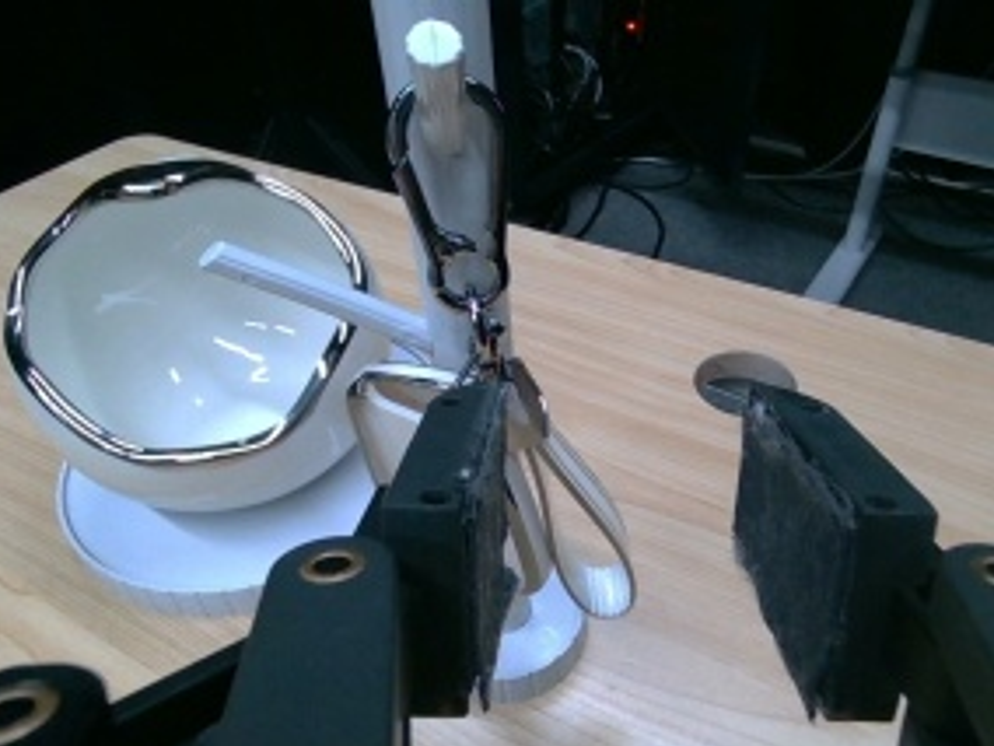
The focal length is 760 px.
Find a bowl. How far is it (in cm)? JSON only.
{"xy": [183, 376], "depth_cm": 32.3}
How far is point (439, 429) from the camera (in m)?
0.093
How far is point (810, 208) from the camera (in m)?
1.781
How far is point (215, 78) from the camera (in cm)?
138.7
